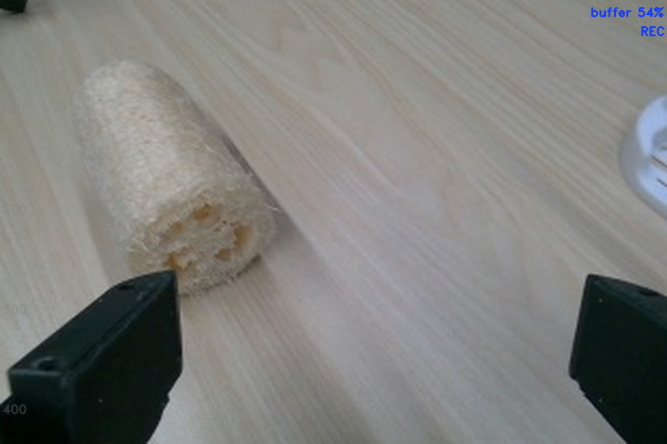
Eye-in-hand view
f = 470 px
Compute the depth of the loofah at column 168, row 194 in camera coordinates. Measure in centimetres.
approximately 13.1 cm
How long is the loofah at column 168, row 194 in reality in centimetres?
approximately 8.7 cm
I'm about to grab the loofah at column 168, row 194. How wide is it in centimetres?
approximately 4.4 cm
